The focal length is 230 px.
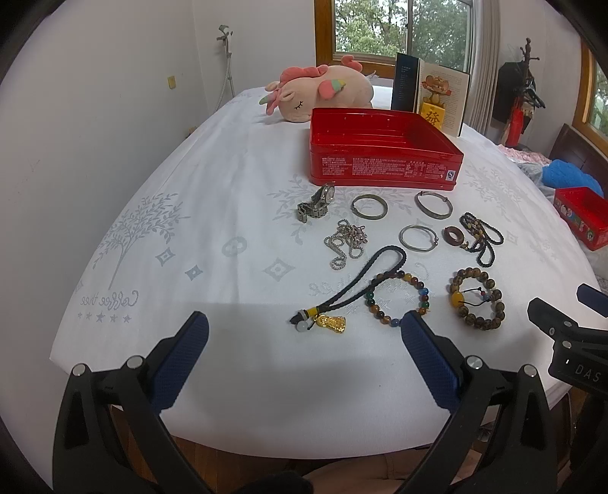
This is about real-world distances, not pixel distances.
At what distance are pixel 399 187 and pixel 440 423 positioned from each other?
32.0 centimetres

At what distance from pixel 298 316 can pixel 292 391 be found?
2.66 inches

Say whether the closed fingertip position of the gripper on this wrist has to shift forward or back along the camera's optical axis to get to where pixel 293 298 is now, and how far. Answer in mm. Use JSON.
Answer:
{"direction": "forward", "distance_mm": 92}

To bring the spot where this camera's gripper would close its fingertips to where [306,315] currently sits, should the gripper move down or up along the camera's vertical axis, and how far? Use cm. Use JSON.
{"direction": "down", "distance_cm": 2.3}

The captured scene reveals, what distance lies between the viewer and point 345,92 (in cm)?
50.5

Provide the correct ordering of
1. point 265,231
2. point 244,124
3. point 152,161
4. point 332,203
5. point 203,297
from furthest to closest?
point 152,161, point 244,124, point 332,203, point 265,231, point 203,297

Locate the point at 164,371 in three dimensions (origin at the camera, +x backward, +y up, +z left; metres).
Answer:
(-0.063, -0.043, 0.049)

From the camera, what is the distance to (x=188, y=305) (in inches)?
8.75

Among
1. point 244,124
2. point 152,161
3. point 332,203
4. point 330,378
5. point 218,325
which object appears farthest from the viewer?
point 152,161

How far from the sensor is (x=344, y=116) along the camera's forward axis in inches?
17.96

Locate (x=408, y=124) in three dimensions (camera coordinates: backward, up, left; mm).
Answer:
(-450, 293, -243)

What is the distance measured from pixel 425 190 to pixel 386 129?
232 mm

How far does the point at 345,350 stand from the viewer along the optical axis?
0.184m

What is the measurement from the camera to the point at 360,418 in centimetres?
14.3

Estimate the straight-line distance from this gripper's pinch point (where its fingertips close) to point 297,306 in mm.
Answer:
88

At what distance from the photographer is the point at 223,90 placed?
1529mm

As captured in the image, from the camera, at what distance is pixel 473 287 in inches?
8.11

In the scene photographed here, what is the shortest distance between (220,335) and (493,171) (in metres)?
0.603

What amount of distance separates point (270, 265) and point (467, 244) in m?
0.245

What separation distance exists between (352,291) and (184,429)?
207mm

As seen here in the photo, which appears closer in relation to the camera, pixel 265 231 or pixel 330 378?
pixel 330 378

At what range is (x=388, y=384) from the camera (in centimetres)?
15.9

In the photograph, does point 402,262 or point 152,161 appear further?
point 152,161

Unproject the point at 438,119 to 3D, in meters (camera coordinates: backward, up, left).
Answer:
(-0.475, 0.348, -0.355)

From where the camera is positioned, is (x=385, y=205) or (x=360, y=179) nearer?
(x=385, y=205)

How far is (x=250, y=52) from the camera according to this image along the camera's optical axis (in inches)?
52.23

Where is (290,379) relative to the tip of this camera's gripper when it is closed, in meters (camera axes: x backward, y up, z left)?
(-0.040, -0.071, 0.012)
